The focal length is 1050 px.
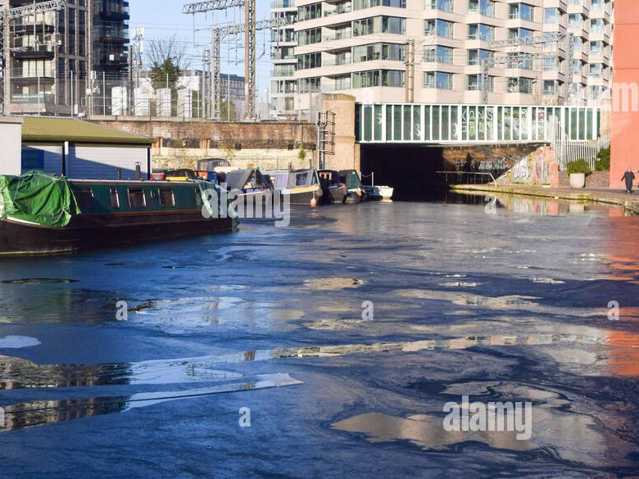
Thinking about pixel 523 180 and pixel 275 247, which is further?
pixel 523 180

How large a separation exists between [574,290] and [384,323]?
541cm

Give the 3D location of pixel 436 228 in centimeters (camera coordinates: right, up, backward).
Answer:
(403, 40, -3669)

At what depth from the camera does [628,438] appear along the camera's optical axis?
28.8ft

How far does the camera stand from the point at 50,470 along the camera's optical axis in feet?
24.9

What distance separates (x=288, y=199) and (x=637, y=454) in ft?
149

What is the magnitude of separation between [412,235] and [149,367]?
73.6 ft

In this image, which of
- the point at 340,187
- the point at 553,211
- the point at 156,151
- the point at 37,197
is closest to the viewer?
the point at 37,197

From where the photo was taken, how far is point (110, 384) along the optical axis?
34.8 feet

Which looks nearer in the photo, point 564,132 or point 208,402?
point 208,402

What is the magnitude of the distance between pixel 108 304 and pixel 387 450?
9413 millimetres

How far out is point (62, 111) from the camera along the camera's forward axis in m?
68.7

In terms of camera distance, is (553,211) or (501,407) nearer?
(501,407)

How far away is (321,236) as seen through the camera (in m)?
33.4

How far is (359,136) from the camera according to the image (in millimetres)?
75035

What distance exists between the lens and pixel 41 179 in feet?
86.1

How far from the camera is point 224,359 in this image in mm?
12042

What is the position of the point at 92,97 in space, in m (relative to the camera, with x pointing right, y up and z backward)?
(-16.00, 10.05, -72.97)

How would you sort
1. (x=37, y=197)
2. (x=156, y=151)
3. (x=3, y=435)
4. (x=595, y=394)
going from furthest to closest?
(x=156, y=151)
(x=37, y=197)
(x=595, y=394)
(x=3, y=435)

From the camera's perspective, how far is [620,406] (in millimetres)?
9910

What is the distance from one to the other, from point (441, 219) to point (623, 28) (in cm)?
2378

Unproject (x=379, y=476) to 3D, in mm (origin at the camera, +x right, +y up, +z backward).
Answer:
(428, -1699, -7539)

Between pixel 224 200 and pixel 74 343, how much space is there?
2303 cm
